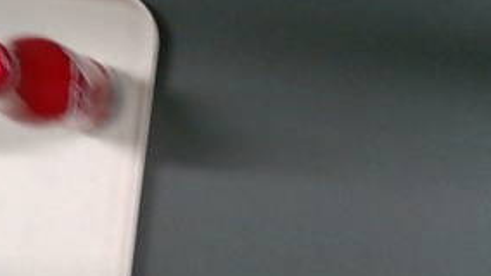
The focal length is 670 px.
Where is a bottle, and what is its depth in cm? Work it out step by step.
Position in the image: (38, 81)
Edges: (21, 121), (32, 37)
Span in the image = √((32 - 21)² + (121 - 37)²) = 85 px
Real span ≈ 4.5 cm
Depth = focal length × real span / span in the image = 670 × 4.5 / 85 = 35.5 cm
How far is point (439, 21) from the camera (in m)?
0.48
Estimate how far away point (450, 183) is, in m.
0.48
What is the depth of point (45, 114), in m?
0.36
